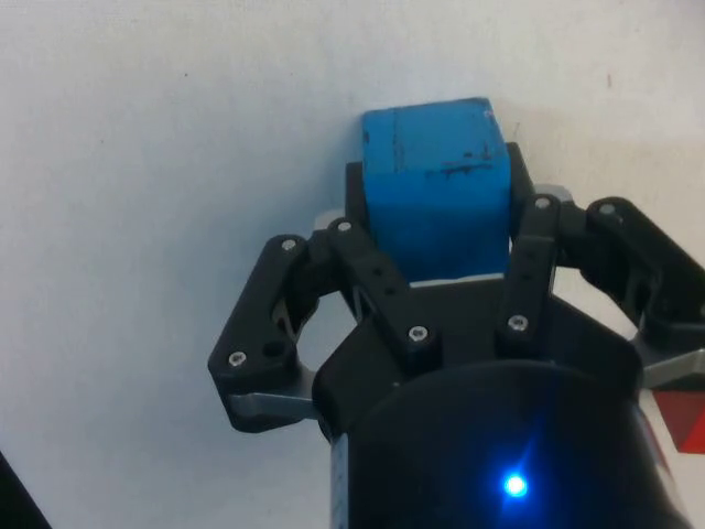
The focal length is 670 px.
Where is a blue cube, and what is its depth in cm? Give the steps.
Position in the image: (432, 155)
Edges: (366, 201), (510, 183)
Span in pixels = sqrt((510 - 366)^2 + (201 - 183)^2) = 145 px
True span: about 4.8 cm
Depth = focal length * true span / span in pixels = 670 * 4.8 / 145 = 22.2 cm
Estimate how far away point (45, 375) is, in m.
0.361
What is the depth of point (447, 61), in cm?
25.1
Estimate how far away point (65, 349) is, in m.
0.349
